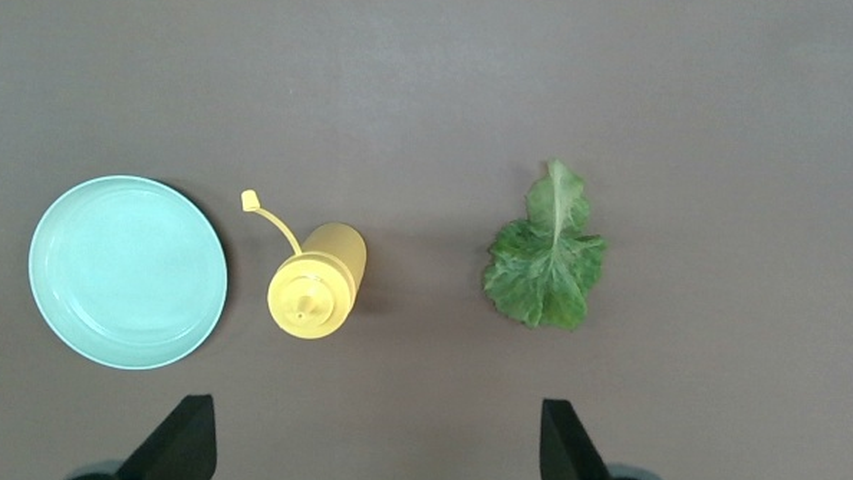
> A curtain drawn sideways across the camera's view hides the yellow squeeze bottle near (316,280) sooner than the green lettuce leaf. Was it drawn from the right or left?
left
> Setting something down next to the green lettuce leaf but not between the green lettuce leaf and the yellow squeeze bottle near (316,280), which side of the green lettuce leaf should it go, right or left?
right
